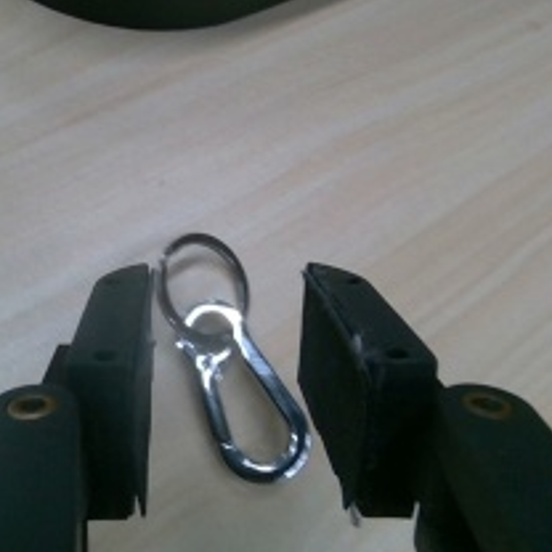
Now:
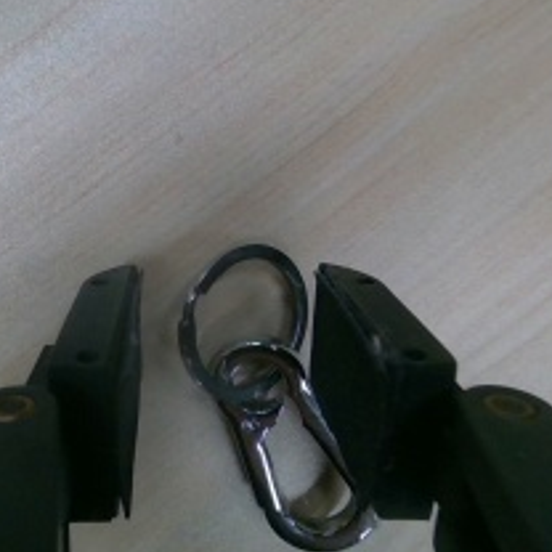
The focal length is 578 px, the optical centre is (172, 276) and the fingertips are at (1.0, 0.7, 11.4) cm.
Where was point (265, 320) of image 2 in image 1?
[212, 284]
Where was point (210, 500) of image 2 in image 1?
[173, 442]
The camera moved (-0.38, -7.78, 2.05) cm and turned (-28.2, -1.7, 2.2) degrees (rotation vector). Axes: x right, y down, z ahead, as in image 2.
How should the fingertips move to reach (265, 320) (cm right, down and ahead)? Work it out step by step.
Same point in image 1: (212, 284)
Lens distortion: small
Corrected for the turn = (212, 284) rotated by (28.2, 1.7, -2.2) degrees = (230, -26)
Shift in y = -26 - 320 = -346 px
Pixels from centre = -26 - 276 = -302 px
Depth = (focal length × move down - pixels from centre × move ahead) / shift = (578 × (-7.78) - (-302) × 2.05) / (-346) = (-4496.84 - (-619.1)) / (-346) = -3877.74 / (-346) = 11.2 cm
Right of the camera = (x - centre x) × depth / focal length = (265 - 172) × 11.2 / 578 = 1.8 cm
Down from the camera = (y - centre y) × depth / focal length = (320 - 276) × 11.2 / 578 = 0.9 cm
From the fingertips = (right, down, depth) - fingertips = (1.8, 0.9, 11.2) - (1.0, 0.7, 11.4) = (0.8, 0.2, -0.2) cm
Between the fingers? yes
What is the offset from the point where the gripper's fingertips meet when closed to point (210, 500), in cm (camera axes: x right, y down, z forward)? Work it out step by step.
Same point in image 1: (173, 442)
Lens distortion: small
Corrected for the turn = (173, 442) rotated by (28.2, 1.7, -2.2) degrees = (191, 151)
Shift in y = 151 - 500 = -349 px
Pixels from centre = 151 - 276 = -125 px
Depth = (focal length × move down - pixels from centre × move ahead) / shift = (578 × (-7.78) - (-125) × 2.05) / (-349) = (-4496.84 - (-256.25)) / (-349) = -4240.59 / (-349) = 12.2 cm
Right of the camera = (x - centre x) × depth / focal length = (210 - 172) × 12.2 / 578 = 0.8 cm
Down from the camera = (y - centre y) × depth / focal length = (500 - 276) × 12.2 / 578 = 4.7 cm
From the fingertips = (right, down, depth) - fingertips = (0.8, 4.7, 12.2) - (1.0, 0.7, 11.4) = (-0.2, 4.0, 0.8) cm
Between the fingers? no
